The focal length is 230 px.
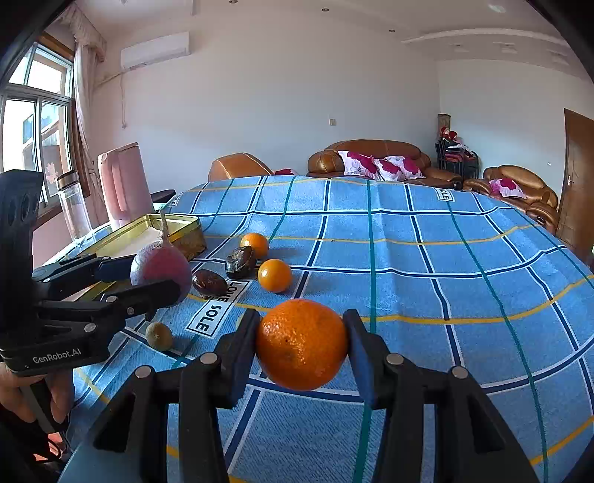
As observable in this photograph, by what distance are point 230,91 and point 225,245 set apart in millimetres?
2492

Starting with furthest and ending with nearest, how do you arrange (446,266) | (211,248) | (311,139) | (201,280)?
(311,139) → (211,248) → (446,266) → (201,280)

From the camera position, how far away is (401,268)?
259 mm

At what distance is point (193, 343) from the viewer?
0.182 metres

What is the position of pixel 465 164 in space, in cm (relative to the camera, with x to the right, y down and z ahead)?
(264.3, -145.9, 271.0)

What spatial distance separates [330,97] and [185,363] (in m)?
3.134

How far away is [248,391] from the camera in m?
0.141

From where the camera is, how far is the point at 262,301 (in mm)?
230

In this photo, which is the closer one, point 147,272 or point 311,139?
point 147,272

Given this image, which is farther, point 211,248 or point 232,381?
point 211,248

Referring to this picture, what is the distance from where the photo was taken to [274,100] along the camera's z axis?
2.192 meters

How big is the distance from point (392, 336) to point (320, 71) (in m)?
3.136

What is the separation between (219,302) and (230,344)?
157 mm

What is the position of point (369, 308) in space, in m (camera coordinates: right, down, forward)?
(0.067, 0.051, 0.207)

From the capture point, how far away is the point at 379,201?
38.0cm

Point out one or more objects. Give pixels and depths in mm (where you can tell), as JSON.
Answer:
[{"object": "glass bottle", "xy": [74, 207]}, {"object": "small brownish fruit", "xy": [159, 335], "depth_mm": 164}, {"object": "pink kettle", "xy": [124, 185], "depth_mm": 401}]

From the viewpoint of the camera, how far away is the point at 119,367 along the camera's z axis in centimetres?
14.5

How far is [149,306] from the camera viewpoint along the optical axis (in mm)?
113
